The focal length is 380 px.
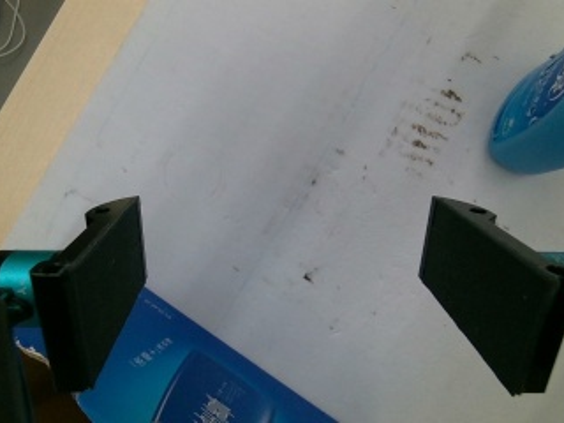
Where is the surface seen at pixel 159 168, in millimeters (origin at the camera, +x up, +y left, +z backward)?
(37, 105, -318)

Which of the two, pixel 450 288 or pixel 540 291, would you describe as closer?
pixel 540 291

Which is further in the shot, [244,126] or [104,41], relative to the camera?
[104,41]

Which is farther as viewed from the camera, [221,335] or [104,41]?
[104,41]

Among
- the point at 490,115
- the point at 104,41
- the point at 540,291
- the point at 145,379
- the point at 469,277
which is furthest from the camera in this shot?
the point at 104,41

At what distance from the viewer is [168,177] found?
0.317m

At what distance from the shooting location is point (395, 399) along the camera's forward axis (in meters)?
0.297

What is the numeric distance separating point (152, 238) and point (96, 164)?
84mm

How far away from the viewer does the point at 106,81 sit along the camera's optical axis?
12.85 inches

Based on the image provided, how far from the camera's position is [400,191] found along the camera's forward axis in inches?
12.03

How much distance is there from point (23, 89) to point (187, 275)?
25.2cm

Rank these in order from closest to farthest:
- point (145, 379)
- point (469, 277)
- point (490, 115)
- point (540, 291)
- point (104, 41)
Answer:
point (540, 291) → point (469, 277) → point (145, 379) → point (490, 115) → point (104, 41)

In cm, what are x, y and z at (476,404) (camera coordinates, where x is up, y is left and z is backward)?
(-14.3, -14.3, -29.3)

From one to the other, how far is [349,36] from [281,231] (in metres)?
0.168

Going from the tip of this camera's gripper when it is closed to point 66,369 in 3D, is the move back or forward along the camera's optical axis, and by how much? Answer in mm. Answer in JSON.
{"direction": "back", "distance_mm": 42}

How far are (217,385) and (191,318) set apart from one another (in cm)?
8.8

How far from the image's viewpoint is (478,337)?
9.0cm

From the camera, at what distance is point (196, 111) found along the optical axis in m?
0.319

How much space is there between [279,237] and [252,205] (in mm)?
33

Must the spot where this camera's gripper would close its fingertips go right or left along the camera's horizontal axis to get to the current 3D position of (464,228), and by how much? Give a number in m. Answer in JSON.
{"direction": "right", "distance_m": 0.043}

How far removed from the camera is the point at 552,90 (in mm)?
228

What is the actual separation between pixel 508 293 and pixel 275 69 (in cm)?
27.7

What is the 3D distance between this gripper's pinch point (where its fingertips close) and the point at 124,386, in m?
0.137

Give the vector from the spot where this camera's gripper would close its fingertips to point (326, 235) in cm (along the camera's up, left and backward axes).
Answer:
(-1.1, -3.5, -19.3)

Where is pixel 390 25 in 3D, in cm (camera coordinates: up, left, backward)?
(14.9, -8.6, -31.4)

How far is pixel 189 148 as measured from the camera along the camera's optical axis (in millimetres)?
318

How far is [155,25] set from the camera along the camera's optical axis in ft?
1.070
